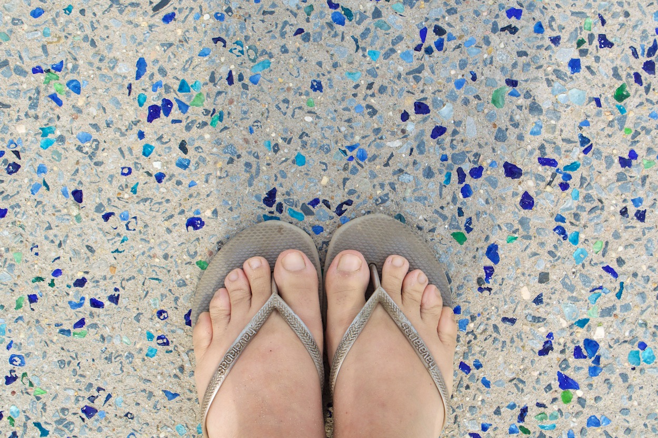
Operator: Where along the depth axis is the flip flop at 376,253, counting from the camera?
a: 17.2 inches b: 28.9 inches
Robot: a
Operator: Let me check the distance from the flip flop at 376,253 to pixel 561,28.
a: 13.1 inches b: 8.8 inches c: 5.9 inches d: 3.9 inches
Robot: b
Operator: Guess how far pixel 561,28 is from the lens.
a: 16.9 inches b: 8.7 inches
Robot: a
Operator: What's the depth to pixel 377,260?
a: 25.8 inches b: 17.3 inches
Robot: b
Operator: From this vantage point, how far off is pixel 451,108?
a: 16.9 inches b: 7.7 inches c: 36.9 inches d: 80.4 inches
Robot: a
Operator: Does pixel 340,285 sit beyond the 27 inches mark from the camera?
a: Yes b: No
Robot: b
Operator: how far is it pixel 451,108 to pixel 340,285
a: 6.3 inches b: 2.6 inches c: 1.6 inches d: 4.0 inches
Robot: a
